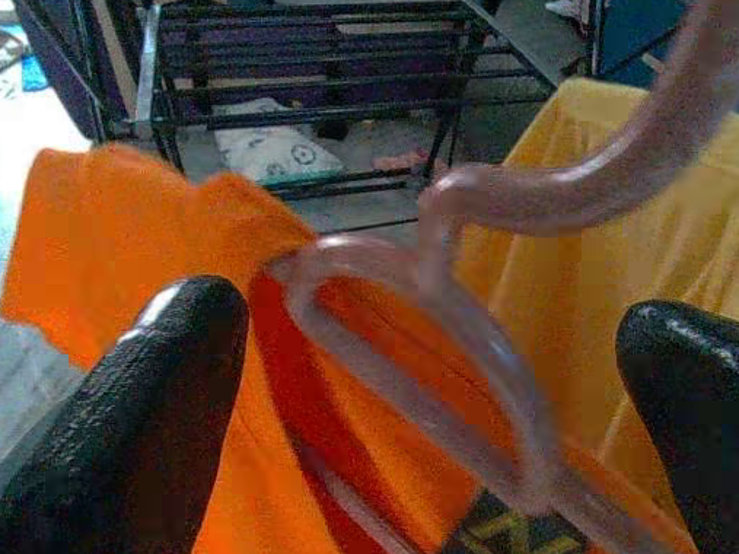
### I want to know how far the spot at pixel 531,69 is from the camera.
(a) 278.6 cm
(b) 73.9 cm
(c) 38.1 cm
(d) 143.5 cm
b

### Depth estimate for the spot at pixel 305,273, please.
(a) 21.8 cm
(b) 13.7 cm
b

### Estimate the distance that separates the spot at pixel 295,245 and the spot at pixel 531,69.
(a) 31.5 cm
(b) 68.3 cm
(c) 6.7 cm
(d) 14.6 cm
b

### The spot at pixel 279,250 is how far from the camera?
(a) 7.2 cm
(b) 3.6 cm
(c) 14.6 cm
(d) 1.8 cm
c

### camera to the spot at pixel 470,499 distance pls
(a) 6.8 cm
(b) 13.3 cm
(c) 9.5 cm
b

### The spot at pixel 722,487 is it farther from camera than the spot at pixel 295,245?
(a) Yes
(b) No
b

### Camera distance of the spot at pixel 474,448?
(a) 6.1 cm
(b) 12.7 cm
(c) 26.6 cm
b

